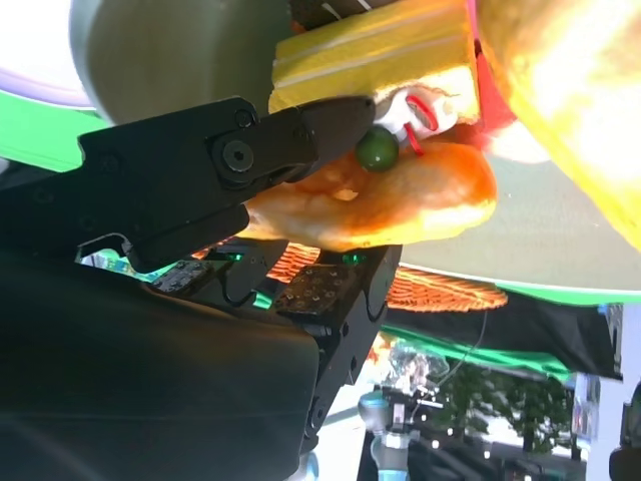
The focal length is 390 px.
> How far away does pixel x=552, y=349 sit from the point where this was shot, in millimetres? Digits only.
945
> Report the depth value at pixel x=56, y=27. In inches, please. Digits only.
8.4
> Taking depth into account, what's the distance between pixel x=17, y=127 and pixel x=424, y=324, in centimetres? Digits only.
80.5
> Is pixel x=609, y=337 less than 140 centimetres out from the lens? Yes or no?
yes
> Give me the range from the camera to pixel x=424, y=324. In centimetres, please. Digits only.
90.1
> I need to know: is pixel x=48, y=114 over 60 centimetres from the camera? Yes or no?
no
